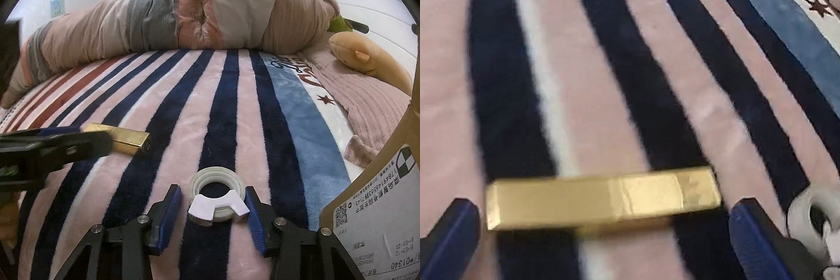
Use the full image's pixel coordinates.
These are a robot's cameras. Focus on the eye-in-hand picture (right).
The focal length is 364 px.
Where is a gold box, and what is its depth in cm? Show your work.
Position in the image: (604, 198)
Edges: (601, 176), (604, 231)
Span in pixels = √((604 - 601)² + (231 - 176)²) = 55 px
True span ≈ 2.0 cm
Depth = focal length · true span / span in pixels = 364 · 2.0 / 55 = 13.2 cm
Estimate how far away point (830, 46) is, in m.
0.28
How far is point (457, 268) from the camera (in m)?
0.10
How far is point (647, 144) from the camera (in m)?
0.17
